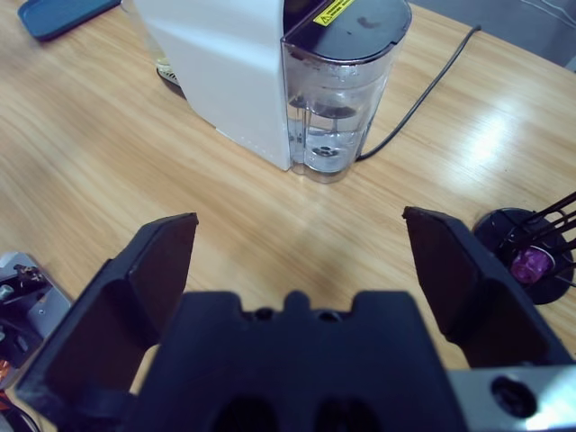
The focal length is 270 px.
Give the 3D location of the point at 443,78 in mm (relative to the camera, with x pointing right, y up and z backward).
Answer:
(226, 230, -406)

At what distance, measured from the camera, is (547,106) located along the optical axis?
1.258ft

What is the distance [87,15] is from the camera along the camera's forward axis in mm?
481

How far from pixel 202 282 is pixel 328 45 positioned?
254mm

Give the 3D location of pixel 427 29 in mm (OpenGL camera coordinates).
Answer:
(226, 341, -450)

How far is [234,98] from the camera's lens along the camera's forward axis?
0.939ft

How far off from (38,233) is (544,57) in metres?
2.387

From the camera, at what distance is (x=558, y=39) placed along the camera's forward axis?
158.8cm

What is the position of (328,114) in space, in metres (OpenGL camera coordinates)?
(0.029, 0.101, -0.236)

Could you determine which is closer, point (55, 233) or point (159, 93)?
point (55, 233)

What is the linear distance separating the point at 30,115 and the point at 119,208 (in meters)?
0.248

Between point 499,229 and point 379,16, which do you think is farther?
point 499,229

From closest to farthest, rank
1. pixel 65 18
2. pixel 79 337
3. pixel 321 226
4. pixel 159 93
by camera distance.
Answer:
pixel 79 337, pixel 321 226, pixel 159 93, pixel 65 18

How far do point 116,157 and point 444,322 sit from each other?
0.422 metres

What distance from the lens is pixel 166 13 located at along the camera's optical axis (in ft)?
0.815

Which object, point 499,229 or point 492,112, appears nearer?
point 499,229

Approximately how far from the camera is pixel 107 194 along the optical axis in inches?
13.48

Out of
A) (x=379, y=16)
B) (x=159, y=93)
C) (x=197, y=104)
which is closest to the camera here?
(x=379, y=16)

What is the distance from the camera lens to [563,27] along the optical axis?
5.367 feet

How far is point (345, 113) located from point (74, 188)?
355mm

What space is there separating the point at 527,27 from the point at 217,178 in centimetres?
237.7

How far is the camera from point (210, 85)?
0.299 meters

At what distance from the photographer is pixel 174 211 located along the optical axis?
33.2cm
